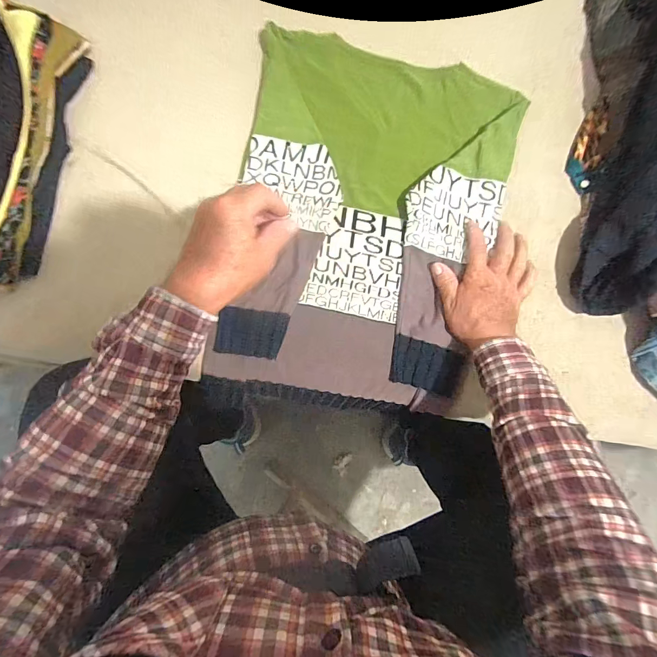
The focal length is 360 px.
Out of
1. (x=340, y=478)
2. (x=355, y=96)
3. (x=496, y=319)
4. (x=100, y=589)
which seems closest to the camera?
(x=100, y=589)

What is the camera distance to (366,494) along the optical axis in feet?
2.709

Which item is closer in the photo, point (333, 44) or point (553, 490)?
point (553, 490)

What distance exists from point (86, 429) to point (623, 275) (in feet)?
2.058

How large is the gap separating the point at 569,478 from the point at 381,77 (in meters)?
0.524

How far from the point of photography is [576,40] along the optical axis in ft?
1.678

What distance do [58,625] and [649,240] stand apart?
676mm

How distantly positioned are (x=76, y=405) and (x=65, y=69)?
1.462ft

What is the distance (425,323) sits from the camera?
1.568 feet

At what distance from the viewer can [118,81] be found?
50.0 centimetres

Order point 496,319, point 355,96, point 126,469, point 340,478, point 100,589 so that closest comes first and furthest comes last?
point 100,589 < point 126,469 < point 496,319 < point 355,96 < point 340,478

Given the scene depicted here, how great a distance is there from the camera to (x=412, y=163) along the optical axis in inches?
19.34

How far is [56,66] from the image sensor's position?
0.445 metres

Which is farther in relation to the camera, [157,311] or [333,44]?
[333,44]

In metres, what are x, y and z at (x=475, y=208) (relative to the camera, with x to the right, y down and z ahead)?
(0.201, -0.164, 0.490)

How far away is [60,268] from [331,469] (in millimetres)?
640

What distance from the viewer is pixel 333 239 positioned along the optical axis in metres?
0.485

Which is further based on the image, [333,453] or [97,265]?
[333,453]

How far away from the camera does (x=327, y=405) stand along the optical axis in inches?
32.03

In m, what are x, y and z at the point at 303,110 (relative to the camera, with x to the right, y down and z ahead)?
(-0.034, -0.292, 0.479)

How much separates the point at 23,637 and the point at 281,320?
0.344 metres

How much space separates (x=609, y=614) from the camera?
229 mm

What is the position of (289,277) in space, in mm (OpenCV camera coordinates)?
(-51, -67, 474)
